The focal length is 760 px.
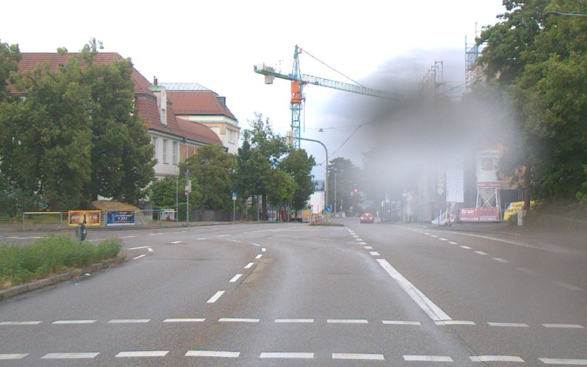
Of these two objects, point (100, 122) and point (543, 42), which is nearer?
point (543, 42)

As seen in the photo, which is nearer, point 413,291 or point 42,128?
point 413,291

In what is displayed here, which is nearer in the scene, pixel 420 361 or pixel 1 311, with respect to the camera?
pixel 420 361

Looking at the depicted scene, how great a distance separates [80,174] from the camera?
52.2 meters

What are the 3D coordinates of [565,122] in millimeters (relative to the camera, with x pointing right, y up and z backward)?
(13925, 2957, -38105)

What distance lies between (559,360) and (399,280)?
7441mm

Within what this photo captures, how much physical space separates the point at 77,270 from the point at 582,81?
32.9m

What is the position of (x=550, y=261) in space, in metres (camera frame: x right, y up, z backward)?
(6.84, -1.99, -19.76)

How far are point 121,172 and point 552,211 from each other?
32.2m

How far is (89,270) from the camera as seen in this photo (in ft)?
54.6

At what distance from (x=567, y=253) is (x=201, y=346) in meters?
17.9

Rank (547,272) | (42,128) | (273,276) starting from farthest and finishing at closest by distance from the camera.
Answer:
(42,128) → (547,272) → (273,276)

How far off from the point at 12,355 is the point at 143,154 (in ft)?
176

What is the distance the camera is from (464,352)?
7.65 m

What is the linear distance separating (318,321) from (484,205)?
6870 centimetres

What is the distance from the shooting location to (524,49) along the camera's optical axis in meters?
43.8

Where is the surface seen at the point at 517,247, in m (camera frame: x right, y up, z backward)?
(7.82, -2.13, -26.04)

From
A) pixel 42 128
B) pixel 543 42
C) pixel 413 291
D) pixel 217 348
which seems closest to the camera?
pixel 217 348

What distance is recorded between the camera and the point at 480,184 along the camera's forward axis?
70268 mm

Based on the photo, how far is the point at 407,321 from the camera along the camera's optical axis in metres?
9.72

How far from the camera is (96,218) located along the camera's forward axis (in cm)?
4695

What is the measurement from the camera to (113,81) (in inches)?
2450

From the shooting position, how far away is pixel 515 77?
4611 cm
